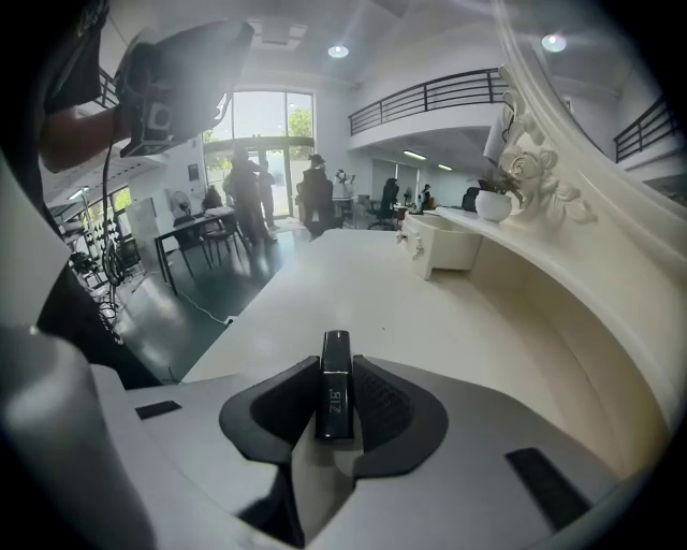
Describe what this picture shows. A gripper holds a small black and gold object over a cream dressing table in a bright, high-ceilinged room with several people, tables and chairs in the background.
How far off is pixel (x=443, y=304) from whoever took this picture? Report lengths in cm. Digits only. 17.2
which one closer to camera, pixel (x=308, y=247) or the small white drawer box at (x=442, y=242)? small white drawer box at (x=442, y=242)
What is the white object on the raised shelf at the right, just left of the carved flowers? A small white plant pot
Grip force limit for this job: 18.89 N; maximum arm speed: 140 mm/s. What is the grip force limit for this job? The grip force limit is 18.89 N.
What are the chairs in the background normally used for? They are used for sitting on.
